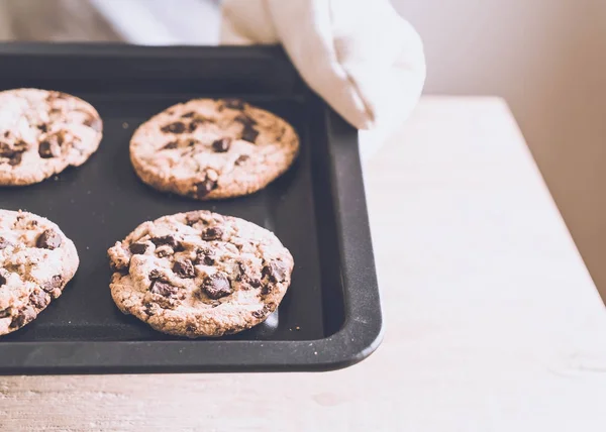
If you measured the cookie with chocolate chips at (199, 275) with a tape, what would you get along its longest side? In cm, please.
8.2
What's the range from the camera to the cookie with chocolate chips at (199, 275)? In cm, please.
49.5
